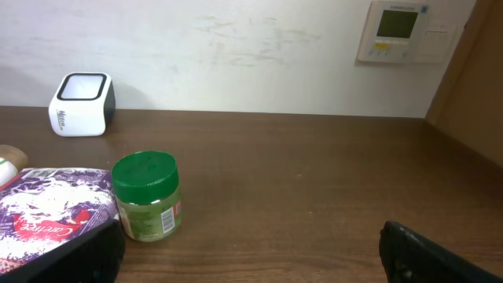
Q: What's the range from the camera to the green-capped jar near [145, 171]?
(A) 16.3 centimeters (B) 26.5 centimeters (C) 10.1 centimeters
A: B
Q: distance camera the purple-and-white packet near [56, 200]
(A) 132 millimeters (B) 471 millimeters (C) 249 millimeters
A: C
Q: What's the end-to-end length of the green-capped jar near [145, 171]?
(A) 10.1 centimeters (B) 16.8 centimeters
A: A
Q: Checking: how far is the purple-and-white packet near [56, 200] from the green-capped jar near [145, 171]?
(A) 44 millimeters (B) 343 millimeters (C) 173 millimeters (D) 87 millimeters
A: D
